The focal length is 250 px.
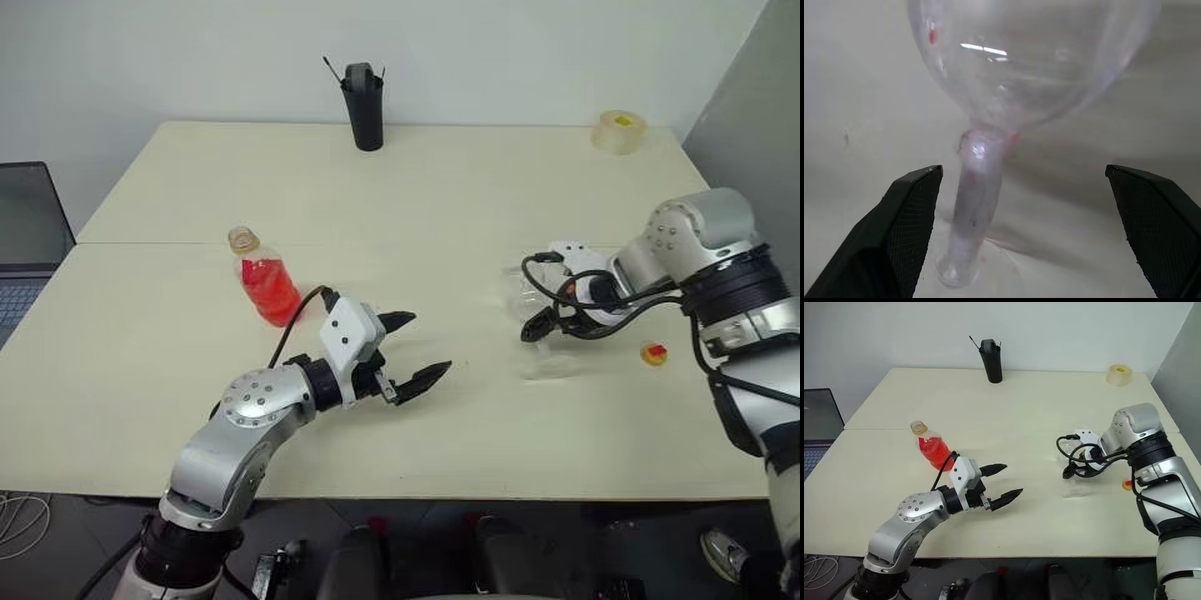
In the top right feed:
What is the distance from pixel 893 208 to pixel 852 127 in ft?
0.412

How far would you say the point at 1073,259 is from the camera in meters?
0.147

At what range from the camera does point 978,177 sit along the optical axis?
4.76 inches

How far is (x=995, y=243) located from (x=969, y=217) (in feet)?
0.095

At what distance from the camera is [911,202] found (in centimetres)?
7.1

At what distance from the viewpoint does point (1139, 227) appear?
0.262ft

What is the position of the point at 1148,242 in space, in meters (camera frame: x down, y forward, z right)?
(0.029, 0.076, 0.047)

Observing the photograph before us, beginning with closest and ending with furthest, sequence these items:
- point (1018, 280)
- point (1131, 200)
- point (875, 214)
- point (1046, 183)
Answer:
point (875, 214), point (1131, 200), point (1046, 183), point (1018, 280)

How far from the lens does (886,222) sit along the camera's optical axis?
6.1 cm

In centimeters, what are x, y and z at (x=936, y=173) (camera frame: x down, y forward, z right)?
(0.9, 9.6, -2.5)

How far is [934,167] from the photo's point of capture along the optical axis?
0.322 feet

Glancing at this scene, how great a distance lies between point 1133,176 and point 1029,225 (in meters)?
0.075

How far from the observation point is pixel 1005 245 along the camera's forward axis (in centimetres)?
15.4

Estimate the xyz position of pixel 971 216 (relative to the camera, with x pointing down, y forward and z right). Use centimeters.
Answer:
(3.8, 13.8, -1.5)

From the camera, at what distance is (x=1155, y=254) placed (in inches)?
2.85

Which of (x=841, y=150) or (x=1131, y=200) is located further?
(x=841, y=150)

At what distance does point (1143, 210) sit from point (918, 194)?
7.2 cm

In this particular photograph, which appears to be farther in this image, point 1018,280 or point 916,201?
point 1018,280

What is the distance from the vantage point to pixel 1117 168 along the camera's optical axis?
9.6cm

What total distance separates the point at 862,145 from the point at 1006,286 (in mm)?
138

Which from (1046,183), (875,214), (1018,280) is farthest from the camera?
(1018,280)
